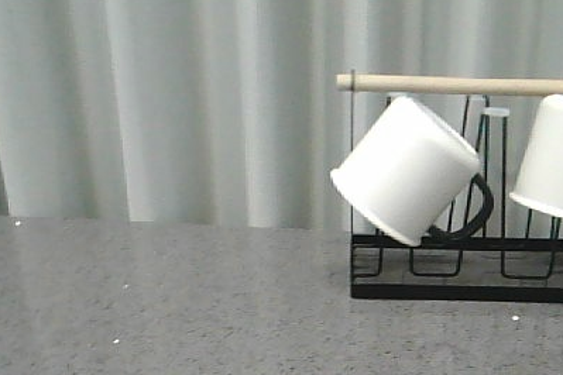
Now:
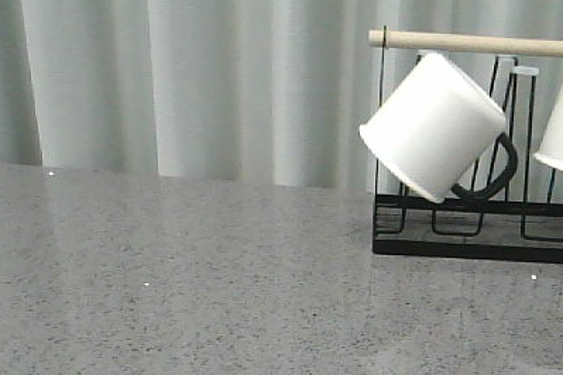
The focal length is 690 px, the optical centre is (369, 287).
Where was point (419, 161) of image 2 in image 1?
[393, 207]
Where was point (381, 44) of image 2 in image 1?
[350, 88]
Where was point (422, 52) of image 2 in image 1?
[392, 95]
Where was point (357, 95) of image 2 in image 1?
[331, 134]
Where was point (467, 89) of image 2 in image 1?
[438, 133]
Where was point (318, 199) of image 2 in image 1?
[293, 241]
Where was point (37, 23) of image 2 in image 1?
[1, 71]
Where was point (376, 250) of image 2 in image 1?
[354, 294]
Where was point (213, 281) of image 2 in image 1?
[186, 335]
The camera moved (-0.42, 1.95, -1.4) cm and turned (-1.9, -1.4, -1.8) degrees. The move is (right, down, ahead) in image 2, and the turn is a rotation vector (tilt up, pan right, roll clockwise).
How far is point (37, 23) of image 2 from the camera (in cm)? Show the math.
Match in image 1: (1, 71)
Lens distortion: small
With the camera's turn undone = (1, 71) rotated by (1.9, 1.4, 1.8) degrees = (26, 37)
Disparity in y = 37 - 23 = 14 px
Pixels from centre = 37 - 287 = -250 px
Depth = (focal length * move down - pixels from centre * move ahead) / disparity = (690 * 1.95 - (-250) * (-1.4)) / 14 = (1345.5 - 350) / 14 = 995.5 / 14 = 71.1 cm
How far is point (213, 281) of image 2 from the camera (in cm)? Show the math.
Match in image 1: (186, 335)
Lens distortion: small
With the camera's turn undone = (186, 335) rotated by (1.9, 1.4, 1.8) degrees = (203, 306)
Disparity in y = 306 - 281 = 25 px
Pixels from centre = 306 - 287 = 19 px
Depth = (focal length * move down - pixels from centre * move ahead) / disparity = (690 * 1.95 - 19 * (-1.4)) / 25 = (1345.5 - (-26.6)) / 25 = 1372.1 / 25 = 54.9 cm
